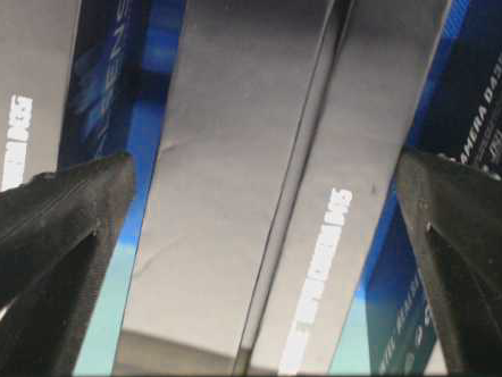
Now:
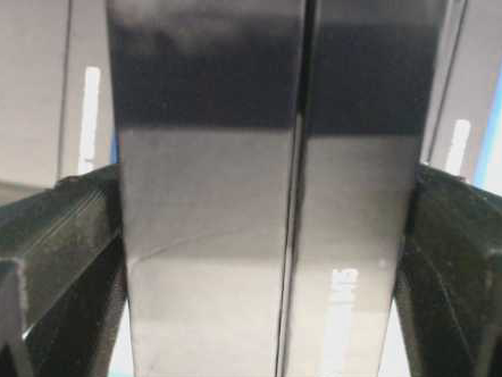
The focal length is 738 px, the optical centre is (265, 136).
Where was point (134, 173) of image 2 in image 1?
moved
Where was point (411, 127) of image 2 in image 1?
moved
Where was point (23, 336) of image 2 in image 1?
on the gripper
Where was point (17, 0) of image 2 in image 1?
out of view
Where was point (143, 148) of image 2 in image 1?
moved
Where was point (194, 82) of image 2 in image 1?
moved
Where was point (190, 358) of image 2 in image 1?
out of view
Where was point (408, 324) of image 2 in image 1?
on the gripper
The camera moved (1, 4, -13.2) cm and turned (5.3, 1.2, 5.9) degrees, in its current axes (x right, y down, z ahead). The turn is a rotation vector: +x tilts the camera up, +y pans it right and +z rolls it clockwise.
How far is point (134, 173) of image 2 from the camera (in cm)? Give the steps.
Same point in image 1: it moved, so can't triangulate
Depth by eye ~ 12.0 cm
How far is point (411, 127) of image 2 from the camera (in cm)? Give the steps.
Same point in image 1: it moved, so can't triangulate
Depth by eye ~ 11.5 cm
